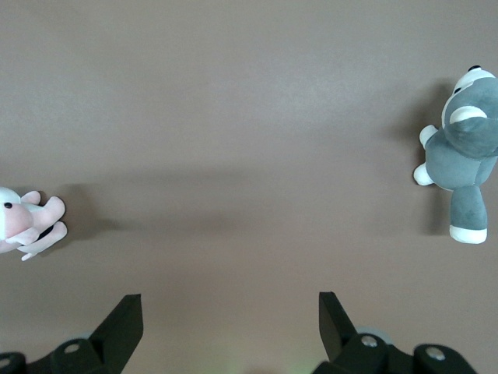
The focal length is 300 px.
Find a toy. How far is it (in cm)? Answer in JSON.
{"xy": [25, 220], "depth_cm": 51.2}
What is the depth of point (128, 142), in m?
0.597
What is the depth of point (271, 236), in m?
0.619
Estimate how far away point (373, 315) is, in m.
0.638
